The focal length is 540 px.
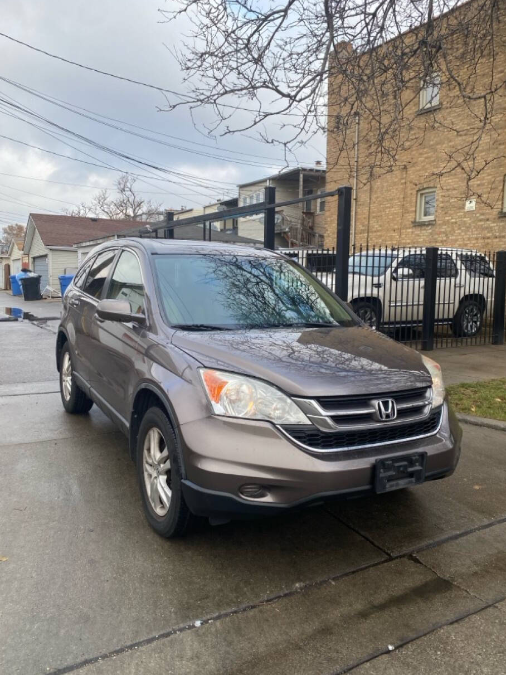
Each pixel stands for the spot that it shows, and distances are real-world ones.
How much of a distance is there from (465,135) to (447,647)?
46.7 feet

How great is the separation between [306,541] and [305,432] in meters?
0.96

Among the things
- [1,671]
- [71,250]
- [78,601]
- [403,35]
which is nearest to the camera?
[1,671]

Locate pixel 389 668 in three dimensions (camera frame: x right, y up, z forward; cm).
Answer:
(58, -139, 224)

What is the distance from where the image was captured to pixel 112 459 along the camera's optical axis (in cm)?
453

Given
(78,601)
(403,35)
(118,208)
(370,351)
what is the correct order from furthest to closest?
(118,208) → (403,35) → (370,351) → (78,601)

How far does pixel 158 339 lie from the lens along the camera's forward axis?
3.35m

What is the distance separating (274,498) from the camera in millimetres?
2651

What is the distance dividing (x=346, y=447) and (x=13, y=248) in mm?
47068

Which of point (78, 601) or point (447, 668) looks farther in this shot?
point (78, 601)

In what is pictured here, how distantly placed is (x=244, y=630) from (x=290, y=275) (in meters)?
2.74

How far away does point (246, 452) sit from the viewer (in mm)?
2659

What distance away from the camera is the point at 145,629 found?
2472 millimetres

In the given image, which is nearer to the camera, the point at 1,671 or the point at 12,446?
the point at 1,671

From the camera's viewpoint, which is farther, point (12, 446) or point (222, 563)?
point (12, 446)

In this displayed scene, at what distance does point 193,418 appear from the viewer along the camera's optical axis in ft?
9.21

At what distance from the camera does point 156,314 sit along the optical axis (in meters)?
3.54

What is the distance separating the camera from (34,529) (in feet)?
11.0

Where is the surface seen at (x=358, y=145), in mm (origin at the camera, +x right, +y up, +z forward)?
(3329, 6072, 16971)

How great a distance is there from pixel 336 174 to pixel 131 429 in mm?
16447

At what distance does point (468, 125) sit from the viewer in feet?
46.0

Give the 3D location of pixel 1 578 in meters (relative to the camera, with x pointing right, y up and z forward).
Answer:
(-1.33, -1.28, 2.84)

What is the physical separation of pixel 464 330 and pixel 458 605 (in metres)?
9.47
